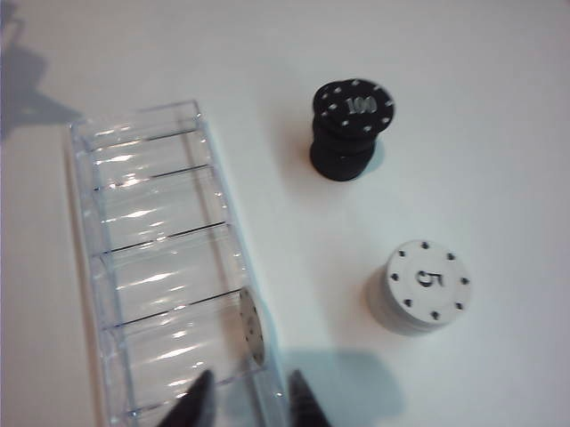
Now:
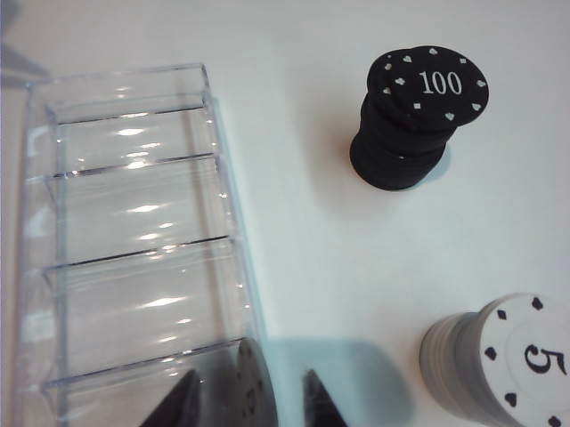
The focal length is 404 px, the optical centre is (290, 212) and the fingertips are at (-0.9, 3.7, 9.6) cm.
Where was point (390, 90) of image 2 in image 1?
[327, 112]
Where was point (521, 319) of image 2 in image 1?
[414, 256]
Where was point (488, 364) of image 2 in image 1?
[393, 283]
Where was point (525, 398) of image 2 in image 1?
[417, 302]
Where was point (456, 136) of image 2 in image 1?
[384, 135]
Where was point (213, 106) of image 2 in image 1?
[204, 128]
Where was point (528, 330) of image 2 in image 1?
[419, 262]
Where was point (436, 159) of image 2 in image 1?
[370, 155]
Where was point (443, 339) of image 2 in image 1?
[376, 277]
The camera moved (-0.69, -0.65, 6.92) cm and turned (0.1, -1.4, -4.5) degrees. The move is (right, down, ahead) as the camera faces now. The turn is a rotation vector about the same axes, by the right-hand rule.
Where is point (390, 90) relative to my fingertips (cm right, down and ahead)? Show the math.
Same point in image 1: (327, 112)
Lens distortion: small
With the camera's turn undone = (327, 112) rotated by (-0.1, 1.4, 4.5) degrees = (345, 116)
Parallax in x = 345 - 390 = -45 px
Pixels from centre = 345 - 290 = 55 px
Depth = (focal length * move right - pixels from centre * move ahead) / parallax = (404 * (-0.69) - 55 * 6.92) / (-45) = (-278.76 - 380.6) / (-45) = -659.36 / (-45) = 14.7 cm
Right of the camera = (x - centre x) * depth / focal length = (390 - 290) * 14.7 / 404 = 3.6 cm
Down from the camera = (y - centre y) * depth / focal length = (90 - 212) * 14.7 / 404 = -4.4 cm
Offset = (right, down, depth) - fingertips = (3.6, -4.4, 14.7) - (-0.9, 3.7, 9.6) = (4.5, -8.1, 5.1) cm
Between the fingers? no
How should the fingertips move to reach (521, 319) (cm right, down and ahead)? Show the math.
Same point in image 1: (414, 256)
Lens distortion: small
With the camera's turn undone = (414, 256) rotated by (-0.1, 1.4, 4.5) degrees = (421, 267)
Parallax in x = 421 - 521 = -100 px
Pixels from centre = 421 - 290 = 131 px
Depth = (focal length * move right - pixels from centre * move ahead) / parallax = (404 * (-0.69) - 131 * 6.92) / (-100) = (-278.76 - 906.52) / (-100) = -1185.28 / (-100) = 11.9 cm
Right of the camera = (x - centre x) * depth / focal length = (521 - 290) * 11.9 / 404 = 6.8 cm
Down from the camera = (y - centre y) * depth / focal length = (319 - 212) * 11.9 / 404 = 3.2 cm
Offset = (right, down, depth) - fingertips = (6.8, 3.2, 11.9) - (-0.9, 3.7, 9.6) = (7.7, -0.5, 2.3) cm
Between the fingers? no
